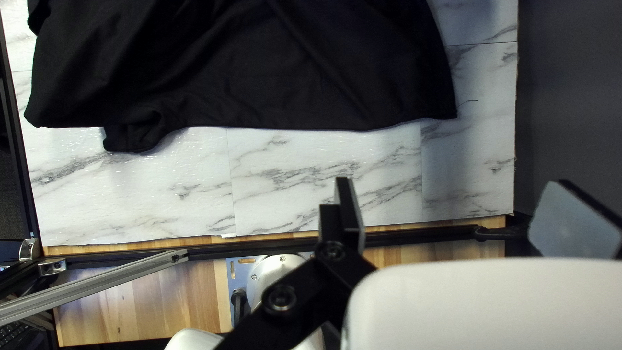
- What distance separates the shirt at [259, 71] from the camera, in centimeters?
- about 52.1 cm
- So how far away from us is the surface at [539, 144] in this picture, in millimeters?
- about 547 mm
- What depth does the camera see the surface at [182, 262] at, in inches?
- about 21.4 in
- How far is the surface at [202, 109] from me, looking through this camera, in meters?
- about 0.526 m
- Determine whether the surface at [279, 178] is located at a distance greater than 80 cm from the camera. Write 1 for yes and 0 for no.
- 0
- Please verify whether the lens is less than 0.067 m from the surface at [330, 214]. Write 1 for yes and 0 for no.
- 0
